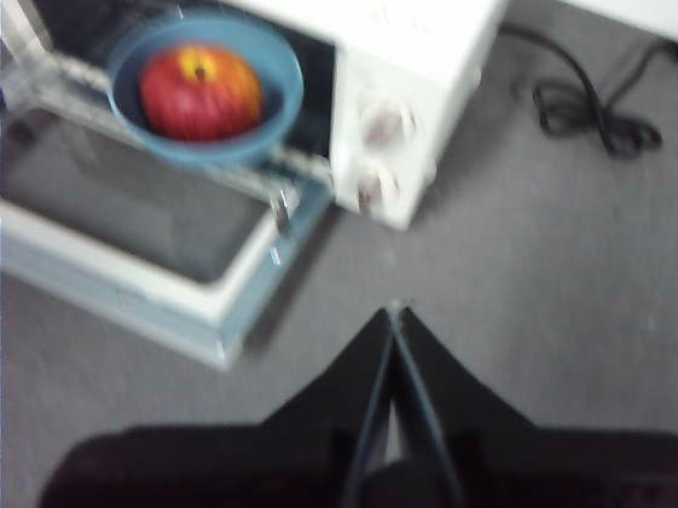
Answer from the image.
Q: the whole apple, width
I need it in millimeters.
A: Roughly 74 mm.
Q: Depth reading at the whole apple (millimeters)?
A: It's about 332 mm away.
